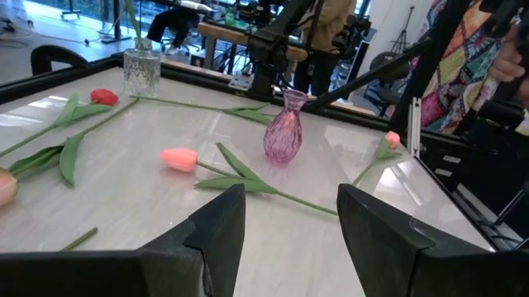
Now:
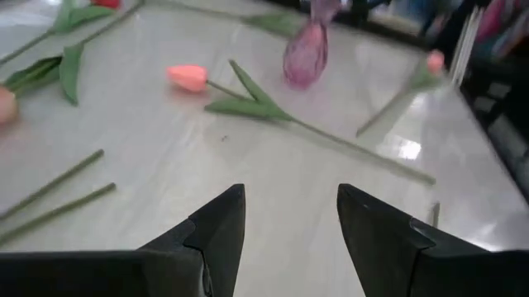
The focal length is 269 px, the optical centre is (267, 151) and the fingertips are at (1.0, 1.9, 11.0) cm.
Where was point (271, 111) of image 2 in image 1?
[257, 186]
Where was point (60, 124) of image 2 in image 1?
[57, 205]
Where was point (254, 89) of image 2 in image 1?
[241, 167]
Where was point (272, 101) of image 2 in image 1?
[257, 177]
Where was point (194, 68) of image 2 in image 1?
[185, 150]
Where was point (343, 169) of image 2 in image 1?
[328, 234]
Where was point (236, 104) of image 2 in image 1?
[226, 181]
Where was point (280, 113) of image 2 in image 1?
[266, 187]
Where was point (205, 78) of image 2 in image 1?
[196, 159]
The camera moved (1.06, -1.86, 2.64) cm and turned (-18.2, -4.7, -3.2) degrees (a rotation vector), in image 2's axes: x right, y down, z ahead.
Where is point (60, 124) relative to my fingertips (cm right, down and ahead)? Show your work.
Same point in image 1: (57, 205)
Lens distortion: small
Corrected for the turn = (57, 205) rotated by (18.2, 4.7, 3.2) degrees = (91, 108)
Parallax in x = 91 − 60 = 31 px
Pixels from centre = 91 − 267 = -176 px
Depth = (focal length × move right − pixels from centre × move ahead) ÷ parallax = (269 × 1.06 − (-176) × 2.64) ÷ 31 = (285.14 − (-464.64)) ÷ 31 = 749.78 ÷ 31 = 24.2 cm
Right of the camera ≈ -18.9 cm
Down from the camera ≈ -2.5 cm
From the fingertips = (right, down, depth) − fingertips = (-18.9, -2.5, 24.2) − (1.0, 1.9, 11.0) = (-19.9, -4.4, 13.2) cm
If I closed now, would that point be between the fingertips? no
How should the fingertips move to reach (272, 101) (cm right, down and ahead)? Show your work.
Same point in image 1: (257, 177)
Lens distortion: small, but the point shifts too little to triangulate reliably
Depth by eye ≈ 31.8 cm
Right of the camera = (x − centre x) × depth ÷ focal length = (272 − 267) × 31.8 ÷ 269 = 0.6 cm
Down from the camera = (y − centre y) × depth ÷ focal length = (101 − 151) × 31.8 ÷ 269 = -5.9 cm
From the fingertips = (right, down, depth) − fingertips = (0.6, -5.9, 31.8) − (1.0, 1.9, 11.0) = (-0.4, -7.8, 20.8) cm
If I closed now, would that point be between the fingertips? no
